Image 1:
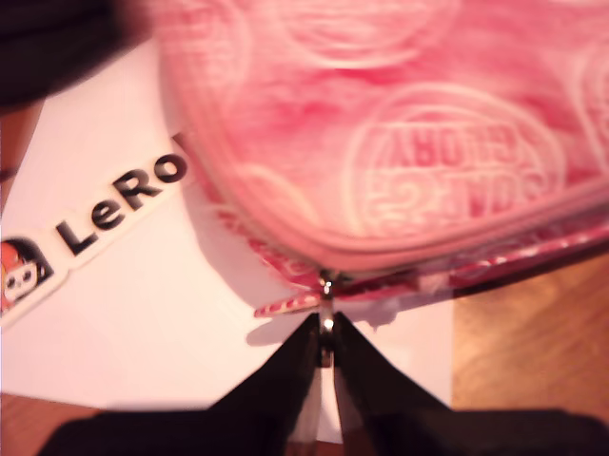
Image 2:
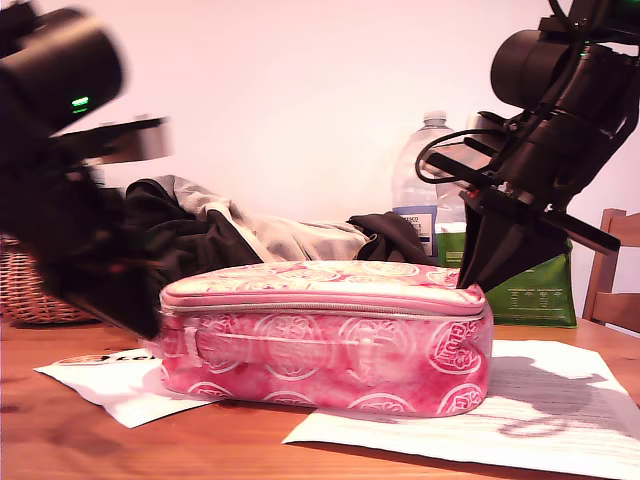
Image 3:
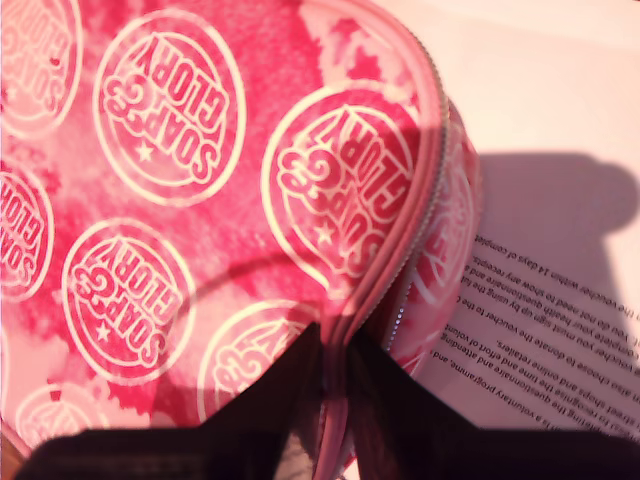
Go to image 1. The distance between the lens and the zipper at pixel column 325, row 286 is 0.13 meters.
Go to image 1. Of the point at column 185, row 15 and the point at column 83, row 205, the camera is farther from the point at column 83, row 205.
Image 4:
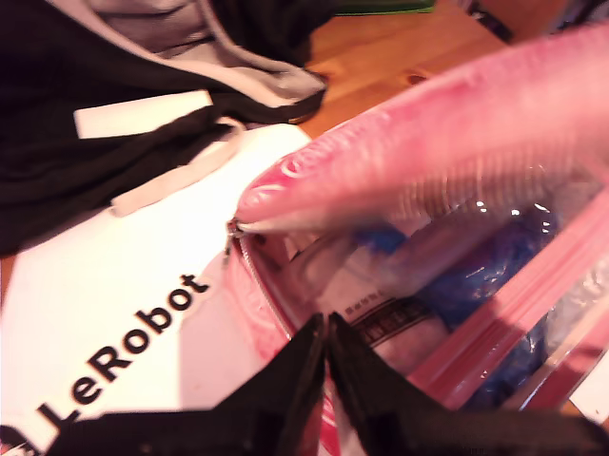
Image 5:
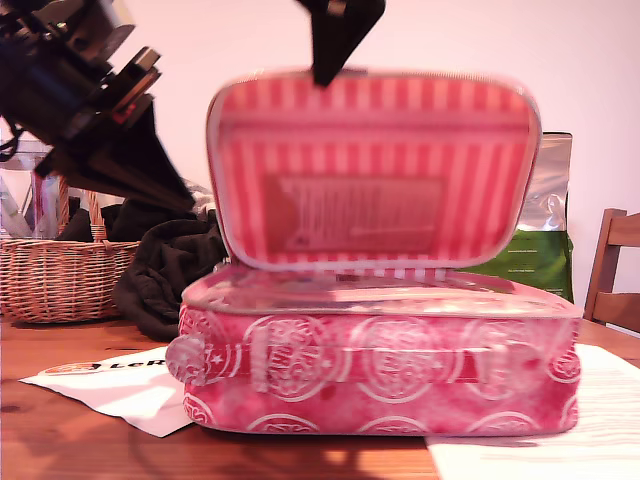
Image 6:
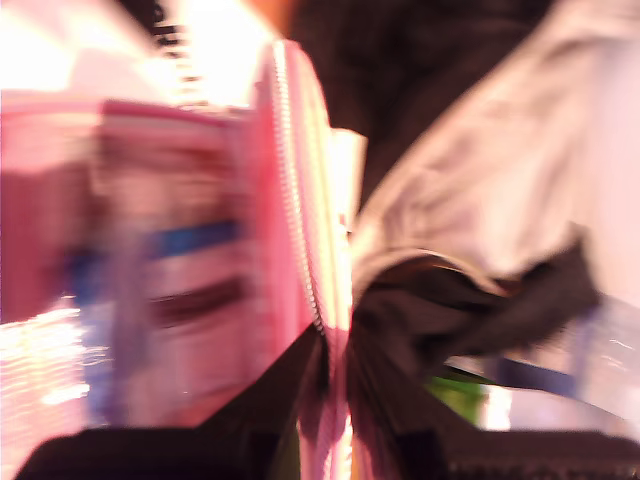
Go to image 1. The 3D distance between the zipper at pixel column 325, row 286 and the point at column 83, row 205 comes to 0.14 meters.
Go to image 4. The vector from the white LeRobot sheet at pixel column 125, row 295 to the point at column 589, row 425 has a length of 0.26 meters.
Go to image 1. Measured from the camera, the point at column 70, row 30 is 0.22 meters away.
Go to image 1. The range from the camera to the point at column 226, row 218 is 0.20 meters.
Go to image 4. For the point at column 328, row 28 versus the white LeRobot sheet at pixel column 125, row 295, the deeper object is the point at column 328, row 28.
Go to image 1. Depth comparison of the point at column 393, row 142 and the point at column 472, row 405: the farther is the point at column 472, row 405.
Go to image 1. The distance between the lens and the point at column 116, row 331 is 0.19 meters.
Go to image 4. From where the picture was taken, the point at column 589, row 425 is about 0.05 meters away.
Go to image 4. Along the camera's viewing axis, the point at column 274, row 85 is 0.37 meters out.
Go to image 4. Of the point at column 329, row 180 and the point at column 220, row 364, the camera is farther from the point at column 220, row 364.
